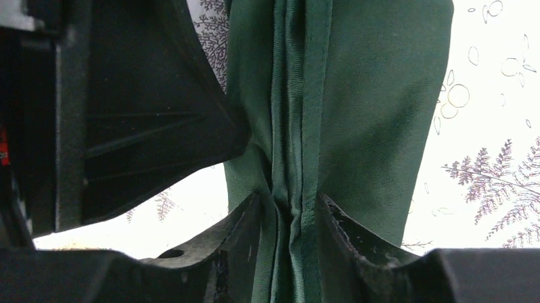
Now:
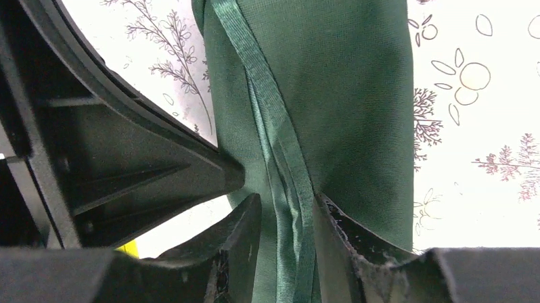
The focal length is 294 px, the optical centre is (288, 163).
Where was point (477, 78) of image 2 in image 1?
[460, 97]
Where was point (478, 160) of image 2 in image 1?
[446, 165]
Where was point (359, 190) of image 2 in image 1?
[345, 184]
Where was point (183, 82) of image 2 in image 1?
hidden
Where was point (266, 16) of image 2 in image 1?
out of view
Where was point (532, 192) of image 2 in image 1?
[477, 194]
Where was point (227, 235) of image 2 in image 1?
on the gripper
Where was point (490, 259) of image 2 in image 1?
on the gripper
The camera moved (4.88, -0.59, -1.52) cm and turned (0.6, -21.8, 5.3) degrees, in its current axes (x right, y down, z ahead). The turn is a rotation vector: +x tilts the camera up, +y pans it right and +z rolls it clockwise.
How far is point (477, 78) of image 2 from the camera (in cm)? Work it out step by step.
Same point in image 1: (460, 97)
Lens distortion: small
Corrected for the turn = (460, 97) rotated by (-0.6, 21.8, -5.3) degrees = (653, 46)
Parallax in x = 653 − 477 = 176 px
Pixels from centre = 653 − 288 = 365 px
Depth = (focal length × move right − pixels from centre × move ahead) / parallax = (294 × 4.88 − 365 × (-1.52)) / 176 = (1434.72 − (-554.8)) / 176 = 1989.52 / 176 = 11.3 cm
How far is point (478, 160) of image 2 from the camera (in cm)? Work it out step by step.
Same point in image 1: (446, 165)
Lens distortion: small
Corrected for the turn = (446, 165) rotated by (-0.6, 21.8, -5.3) degrees = (638, 143)
Parallax in x = 638 − 478 = 160 px
Pixels from centre = 638 − 288 = 350 px
Depth = (focal length × move right − pixels from centre × move ahead) / parallax = (294 × 4.88 − 350 × (-1.52)) / 160 = (1434.72 − (-532)) / 160 = 1966.72 / 160 = 12.3 cm
